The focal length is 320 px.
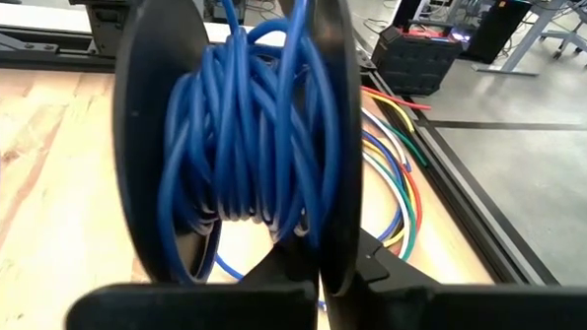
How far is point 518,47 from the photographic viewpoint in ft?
8.962

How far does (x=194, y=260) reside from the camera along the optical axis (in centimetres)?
9.1

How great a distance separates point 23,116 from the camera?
0.328 meters

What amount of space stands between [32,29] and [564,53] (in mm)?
4531

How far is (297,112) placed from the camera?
8.1 cm

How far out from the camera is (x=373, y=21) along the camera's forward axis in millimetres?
3007

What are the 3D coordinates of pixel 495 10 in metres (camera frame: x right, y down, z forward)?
(1.631, -1.250, 2.569)

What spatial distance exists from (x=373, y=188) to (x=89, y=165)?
0.291 m

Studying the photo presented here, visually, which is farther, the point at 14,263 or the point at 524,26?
the point at 524,26

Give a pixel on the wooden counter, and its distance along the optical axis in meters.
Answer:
[41, 167], 0.289 meters

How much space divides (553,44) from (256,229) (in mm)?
4586

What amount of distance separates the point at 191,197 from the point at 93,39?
41.3 centimetres

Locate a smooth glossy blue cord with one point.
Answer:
(240, 138)

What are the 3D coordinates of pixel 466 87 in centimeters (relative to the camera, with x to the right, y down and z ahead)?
(132.5, -59.9, 245.2)

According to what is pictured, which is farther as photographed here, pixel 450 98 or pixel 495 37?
pixel 495 37

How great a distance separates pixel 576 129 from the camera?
230.9cm

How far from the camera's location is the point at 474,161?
181.4cm

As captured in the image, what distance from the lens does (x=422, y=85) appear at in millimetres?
2146

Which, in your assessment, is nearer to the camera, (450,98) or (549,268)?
(549,268)
